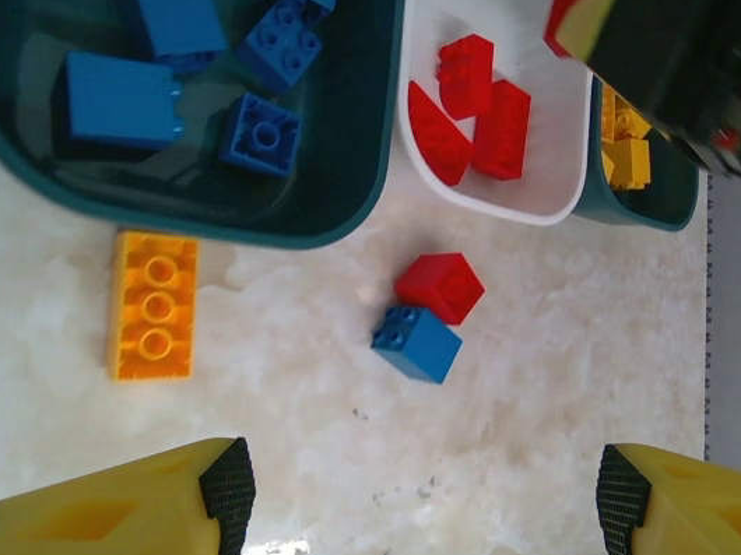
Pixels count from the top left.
### Horizontal position check: is the blue lego at (420, 346) right or left of the blue brick at (260, 133) in the image?
A) left
B) right
B) right

### Along the horizontal axis of the image, is the blue lego at (420, 346) left or right of the orange lego at (155, 266)?
A) right
B) left
A) right

### Is the blue lego at (420, 346) wider than a width of 3 inches?
A) No
B) Yes
A) No

### Is the blue brick at (260, 133) over 2.8 inches wide?
A) Yes
B) No
B) No

### The blue brick at (260, 133) stays where it is. Does the orange lego at (155, 266) need to move up or down in the image to get there?
A) down
B) up
B) up

### which way does the blue brick at (260, 133) move in the image to get to the blue lego at (420, 346), up or down?
A) down
B) up
A) down

